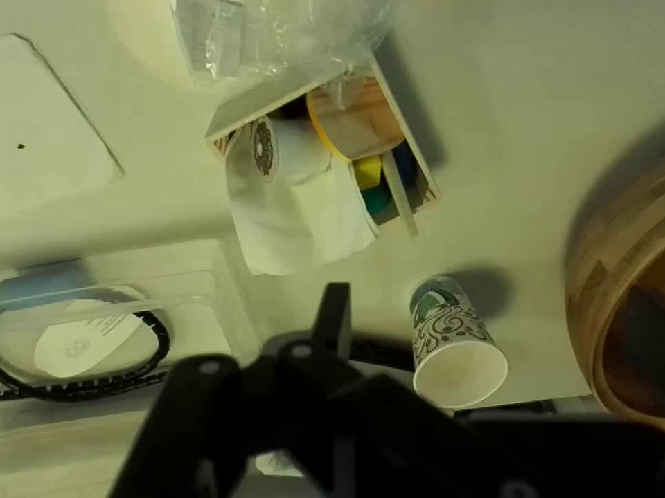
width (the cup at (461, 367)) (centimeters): 7.5
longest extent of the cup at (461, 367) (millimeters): 122
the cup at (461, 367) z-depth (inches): 19.5
